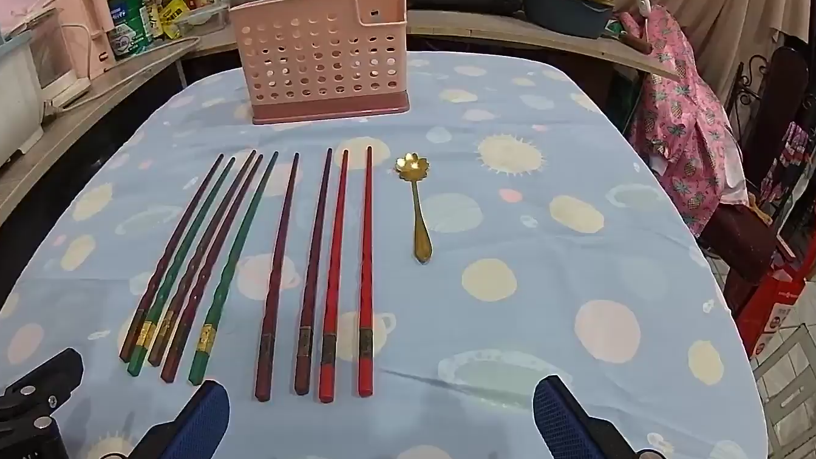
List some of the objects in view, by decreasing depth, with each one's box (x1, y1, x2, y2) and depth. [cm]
- gold spoon: [396, 153, 432, 264]; 31.1 cm
- dark brown chopstick: [148, 150, 256, 367]; 24.5 cm
- dark brown chopstick: [119, 154, 224, 362]; 23.7 cm
- dark brown chopstick: [161, 154, 264, 382]; 22.6 cm
- green chopstick: [127, 157, 236, 376]; 21.4 cm
- red chopstick: [358, 146, 373, 397]; 20.9 cm
- green chopstick: [188, 152, 278, 386]; 20.8 cm
- red chopstick: [254, 152, 299, 402]; 19.7 cm
- red chopstick: [294, 149, 332, 395]; 19.5 cm
- red chopstick: [318, 150, 348, 403]; 19.4 cm

